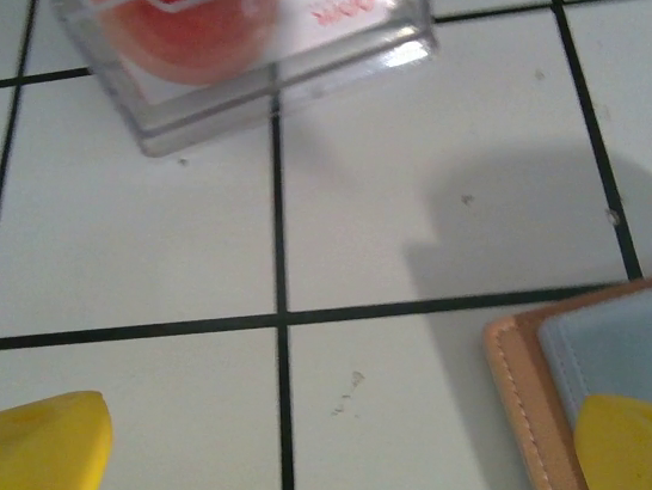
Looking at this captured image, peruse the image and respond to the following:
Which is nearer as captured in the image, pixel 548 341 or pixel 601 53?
pixel 548 341

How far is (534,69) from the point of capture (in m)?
0.153

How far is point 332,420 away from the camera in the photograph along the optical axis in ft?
0.417

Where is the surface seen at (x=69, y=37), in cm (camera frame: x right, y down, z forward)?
(-10.0, -8.1, 18.5)

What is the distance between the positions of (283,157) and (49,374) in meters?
0.097

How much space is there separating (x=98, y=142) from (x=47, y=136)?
21mm

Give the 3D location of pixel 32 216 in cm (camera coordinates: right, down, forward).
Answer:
(-9.9, -1.0, 16.0)

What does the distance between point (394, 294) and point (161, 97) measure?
0.098 m

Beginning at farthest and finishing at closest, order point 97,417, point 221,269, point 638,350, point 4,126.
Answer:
1. point 4,126
2. point 221,269
3. point 638,350
4. point 97,417

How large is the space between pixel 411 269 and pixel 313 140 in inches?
2.11

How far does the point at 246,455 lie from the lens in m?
0.127

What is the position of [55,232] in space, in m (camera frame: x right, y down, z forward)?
(-0.090, -0.004, 0.157)

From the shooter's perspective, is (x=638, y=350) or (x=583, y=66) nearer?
(x=638, y=350)

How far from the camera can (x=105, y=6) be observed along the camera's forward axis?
131 mm

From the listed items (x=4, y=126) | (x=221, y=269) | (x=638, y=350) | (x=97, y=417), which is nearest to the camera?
(x=97, y=417)

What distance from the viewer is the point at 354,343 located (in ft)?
0.436

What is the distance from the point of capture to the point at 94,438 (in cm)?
9.0

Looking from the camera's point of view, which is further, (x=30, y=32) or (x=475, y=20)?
(x=30, y=32)

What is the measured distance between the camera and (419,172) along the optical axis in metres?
0.147

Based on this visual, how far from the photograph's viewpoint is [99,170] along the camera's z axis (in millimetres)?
163

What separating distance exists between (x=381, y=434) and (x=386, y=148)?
0.279 ft

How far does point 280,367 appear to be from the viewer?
0.133m

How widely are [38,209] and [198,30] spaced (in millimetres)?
82
